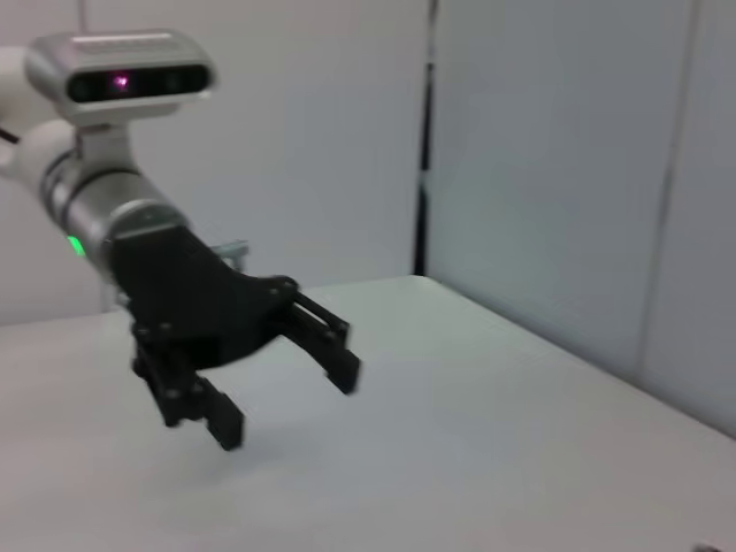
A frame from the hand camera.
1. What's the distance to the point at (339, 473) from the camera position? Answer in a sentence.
It's 50.6 centimeters away.
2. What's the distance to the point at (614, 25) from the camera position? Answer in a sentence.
It's 63.5 centimeters away.
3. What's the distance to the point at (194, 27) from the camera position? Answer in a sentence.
It's 74.5 centimeters away.
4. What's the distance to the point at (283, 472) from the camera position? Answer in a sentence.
It's 50.6 centimeters away.
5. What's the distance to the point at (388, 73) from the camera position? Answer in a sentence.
It's 86.6 centimeters away.
